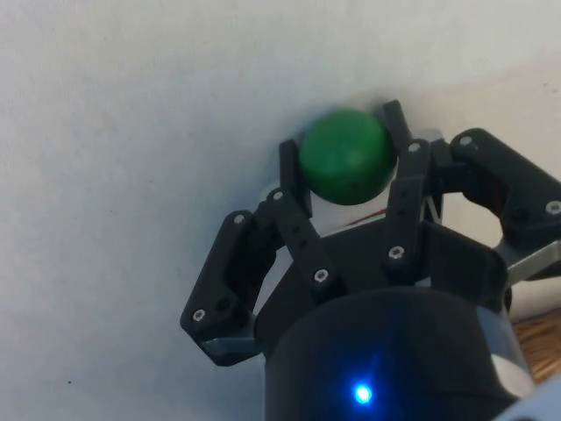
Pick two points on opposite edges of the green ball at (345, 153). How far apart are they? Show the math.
Real size: about 4.5 cm
Edges: (330, 112), (364, 202)
Size in the image = sqrt((364 - 330)^2 + (202 - 112)^2) = 96 px
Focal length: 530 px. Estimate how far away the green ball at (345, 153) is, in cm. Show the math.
Distance from the camera = focal length * real size / size in the image = 530 * 4.5 / 96 = 24.8 cm
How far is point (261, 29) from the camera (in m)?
0.23
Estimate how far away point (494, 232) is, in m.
0.31
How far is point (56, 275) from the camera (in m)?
0.31
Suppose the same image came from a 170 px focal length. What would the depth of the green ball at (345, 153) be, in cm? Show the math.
Distance from the camera = focal length * real size / size in the image = 170 * 4.5 / 96 = 8.0 cm
